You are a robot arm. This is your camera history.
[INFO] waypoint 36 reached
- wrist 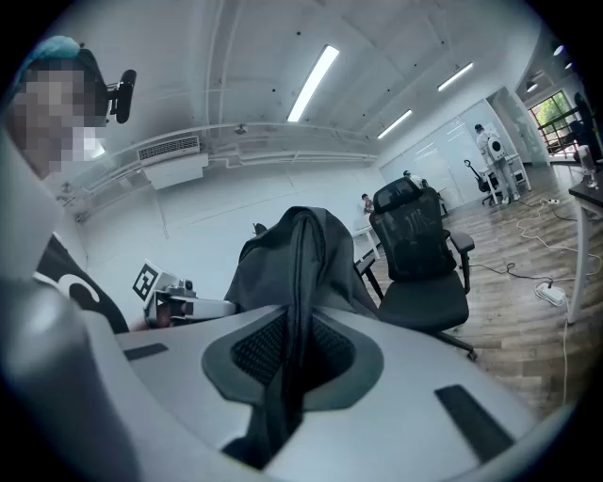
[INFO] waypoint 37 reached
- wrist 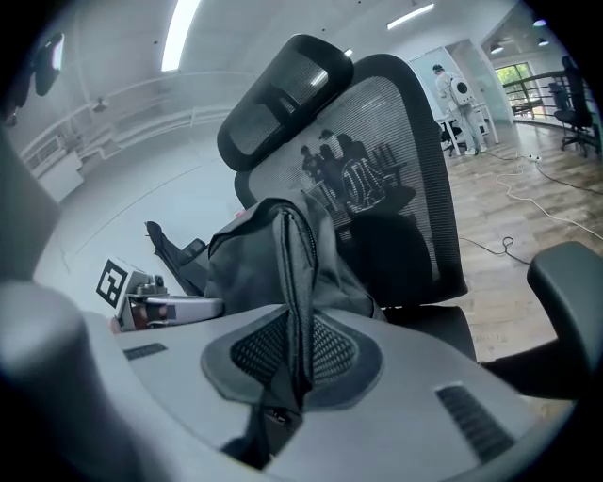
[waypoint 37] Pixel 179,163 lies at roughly 1.68 m from the camera.
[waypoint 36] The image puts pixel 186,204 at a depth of 2.09 m.
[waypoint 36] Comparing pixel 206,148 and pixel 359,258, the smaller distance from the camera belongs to pixel 206,148.
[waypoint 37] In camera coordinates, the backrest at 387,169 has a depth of 0.22 m.
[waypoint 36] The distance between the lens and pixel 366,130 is 3.85 m.
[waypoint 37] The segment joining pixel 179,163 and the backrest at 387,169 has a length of 2.74 m.
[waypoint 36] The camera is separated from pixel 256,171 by 2.82 m.
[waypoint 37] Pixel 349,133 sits 0.23 m from the camera.
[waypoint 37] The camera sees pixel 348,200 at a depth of 0.28 m.
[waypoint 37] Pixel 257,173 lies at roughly 0.37 m from the camera.
